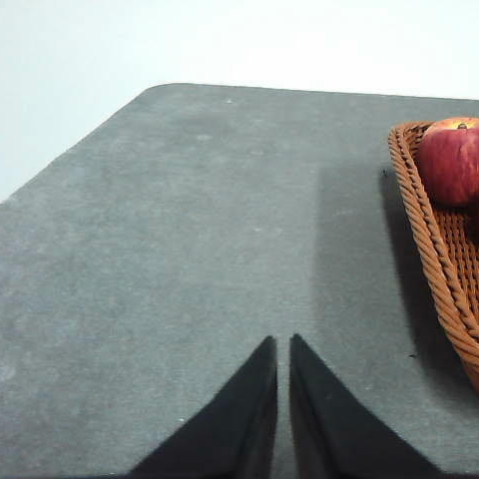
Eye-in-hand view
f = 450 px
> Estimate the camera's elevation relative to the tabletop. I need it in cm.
20.2 cm.
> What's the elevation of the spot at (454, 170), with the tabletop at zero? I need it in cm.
5.3 cm.
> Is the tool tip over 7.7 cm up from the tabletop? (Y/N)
Y.
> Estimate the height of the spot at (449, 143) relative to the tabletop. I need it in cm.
7.1 cm.
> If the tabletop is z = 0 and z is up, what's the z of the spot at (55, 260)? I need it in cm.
0.0 cm.
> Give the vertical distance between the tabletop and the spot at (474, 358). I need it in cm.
5.7 cm.
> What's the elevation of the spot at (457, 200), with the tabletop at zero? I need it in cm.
2.8 cm.
